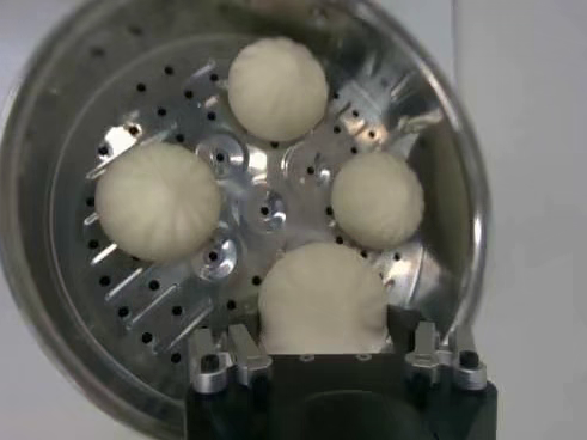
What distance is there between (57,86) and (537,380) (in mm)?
507

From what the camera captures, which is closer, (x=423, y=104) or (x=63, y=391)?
(x=423, y=104)

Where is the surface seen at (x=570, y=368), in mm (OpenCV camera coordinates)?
(291, 156, 399)

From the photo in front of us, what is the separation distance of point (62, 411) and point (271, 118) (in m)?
0.324

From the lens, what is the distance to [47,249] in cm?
24.0

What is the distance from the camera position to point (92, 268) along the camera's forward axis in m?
0.254

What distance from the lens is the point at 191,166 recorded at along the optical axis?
250 millimetres

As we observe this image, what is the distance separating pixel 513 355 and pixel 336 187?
31.8 centimetres

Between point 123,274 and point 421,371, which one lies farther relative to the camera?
point 123,274

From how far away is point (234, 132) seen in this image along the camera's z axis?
0.995ft

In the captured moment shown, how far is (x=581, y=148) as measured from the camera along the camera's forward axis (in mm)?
423

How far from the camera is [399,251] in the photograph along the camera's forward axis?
0.307m

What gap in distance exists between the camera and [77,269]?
0.250 metres

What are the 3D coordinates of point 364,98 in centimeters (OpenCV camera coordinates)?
(6.1, -10.4, 33.9)

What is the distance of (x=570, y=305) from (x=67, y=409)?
51.4 centimetres

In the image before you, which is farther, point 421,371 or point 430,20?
point 430,20

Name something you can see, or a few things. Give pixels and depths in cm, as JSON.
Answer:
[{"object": "tray", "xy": [161, 299], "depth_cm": 26.5}]

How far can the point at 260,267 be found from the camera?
0.290m
